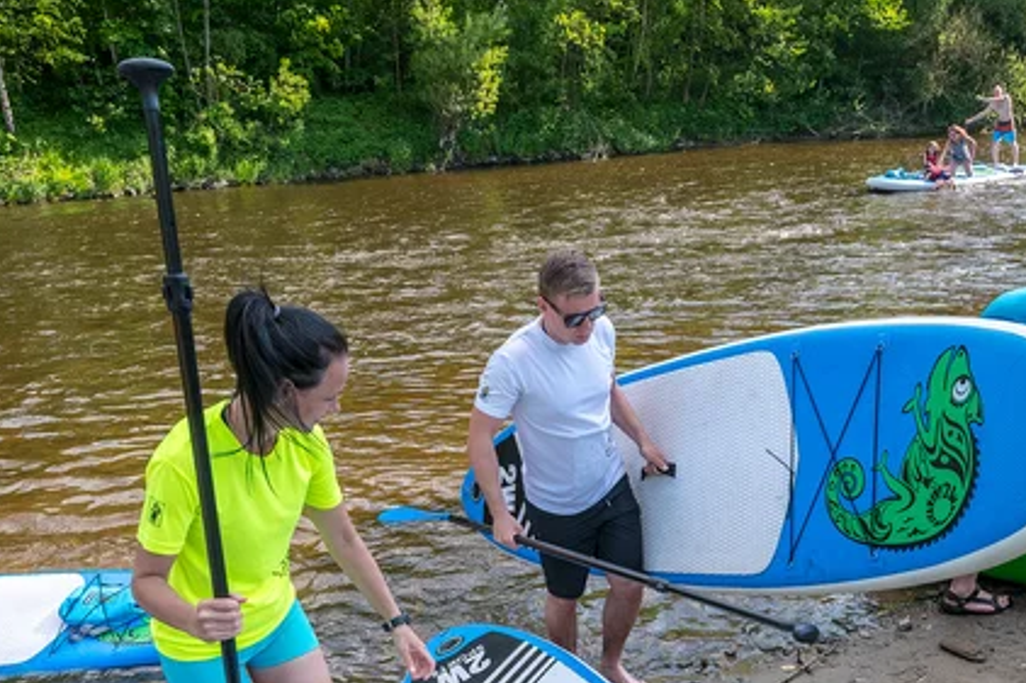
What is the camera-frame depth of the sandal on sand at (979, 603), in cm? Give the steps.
Opposite edges: (938, 601), (1011, 601)
Real size across the view ≈ 34.4 cm
Size in pixels = 1011 - 938 = 73 px
Focal length ≈ 930 px
Depth = focal length × real size / size in pixels = 930 × 34.4 / 73 = 438.2 cm
